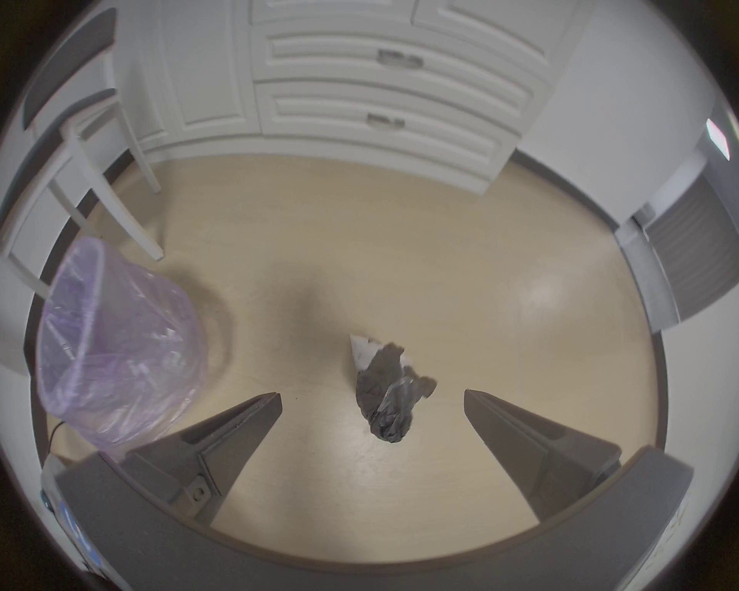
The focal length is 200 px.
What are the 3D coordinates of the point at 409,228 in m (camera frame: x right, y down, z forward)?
(0.103, -0.175, 0.500)

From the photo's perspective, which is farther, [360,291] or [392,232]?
[392,232]

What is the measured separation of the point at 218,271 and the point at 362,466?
47.8 centimetres

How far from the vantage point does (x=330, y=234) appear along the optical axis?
455 millimetres

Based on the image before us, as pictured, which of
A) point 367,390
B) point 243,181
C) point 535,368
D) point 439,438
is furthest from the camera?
point 243,181

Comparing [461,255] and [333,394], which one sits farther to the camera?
[461,255]

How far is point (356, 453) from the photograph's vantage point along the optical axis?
0.910 feet

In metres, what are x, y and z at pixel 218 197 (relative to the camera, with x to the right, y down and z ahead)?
(-0.448, -0.291, 0.466)

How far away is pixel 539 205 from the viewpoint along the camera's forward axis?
739mm

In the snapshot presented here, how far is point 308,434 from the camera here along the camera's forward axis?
0.918 feet

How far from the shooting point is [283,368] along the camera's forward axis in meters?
0.319

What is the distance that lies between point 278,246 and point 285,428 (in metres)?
0.368

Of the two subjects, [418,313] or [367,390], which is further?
[418,313]

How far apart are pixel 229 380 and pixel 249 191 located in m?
0.508

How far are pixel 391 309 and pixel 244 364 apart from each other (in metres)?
0.296

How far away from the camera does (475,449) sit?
0.299m

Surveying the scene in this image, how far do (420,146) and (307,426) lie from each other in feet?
2.468

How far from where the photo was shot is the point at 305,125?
0.479 metres

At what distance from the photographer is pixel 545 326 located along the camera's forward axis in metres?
0.443

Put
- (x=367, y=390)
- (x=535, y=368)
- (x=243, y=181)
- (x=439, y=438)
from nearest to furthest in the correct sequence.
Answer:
(x=367, y=390) < (x=439, y=438) < (x=535, y=368) < (x=243, y=181)

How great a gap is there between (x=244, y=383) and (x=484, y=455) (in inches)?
18.76

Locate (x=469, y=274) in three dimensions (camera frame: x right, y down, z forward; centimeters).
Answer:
(25.0, -5.3, 46.7)

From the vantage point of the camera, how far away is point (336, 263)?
42.3cm
